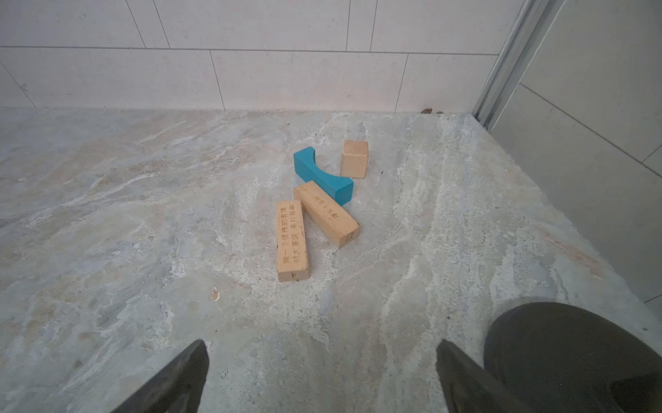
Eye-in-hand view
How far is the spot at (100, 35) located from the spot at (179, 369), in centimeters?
48.2
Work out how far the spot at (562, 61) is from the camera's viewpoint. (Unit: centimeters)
27.2
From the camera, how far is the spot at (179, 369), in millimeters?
70
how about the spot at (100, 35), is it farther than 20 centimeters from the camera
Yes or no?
yes
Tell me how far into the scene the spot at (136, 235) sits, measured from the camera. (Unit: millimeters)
222
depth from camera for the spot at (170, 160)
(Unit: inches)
11.9
